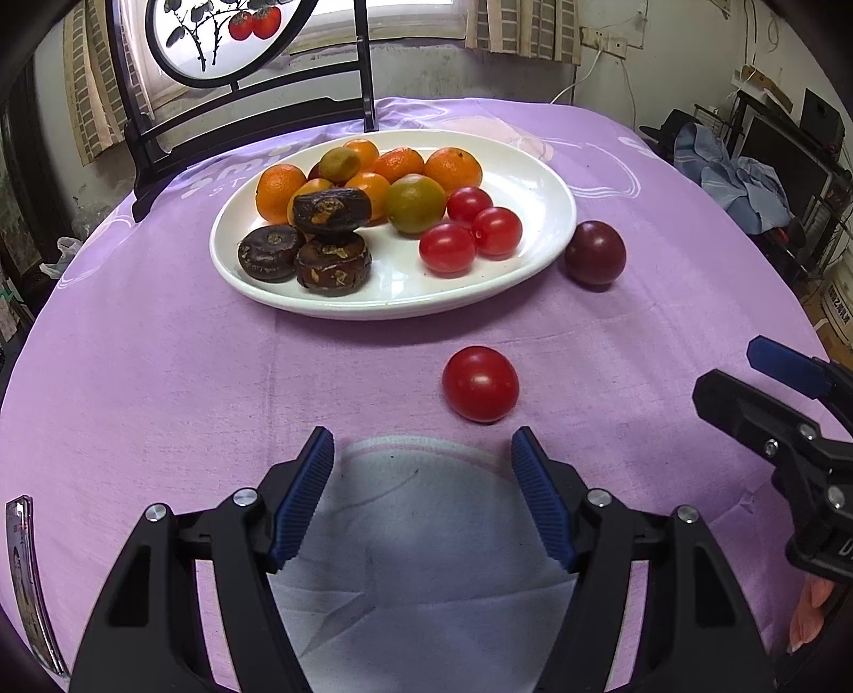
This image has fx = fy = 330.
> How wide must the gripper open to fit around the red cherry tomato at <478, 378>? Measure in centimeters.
3.2
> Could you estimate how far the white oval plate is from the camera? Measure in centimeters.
17.6
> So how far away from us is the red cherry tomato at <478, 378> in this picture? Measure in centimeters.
12.6
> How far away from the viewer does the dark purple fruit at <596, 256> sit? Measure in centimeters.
16.7
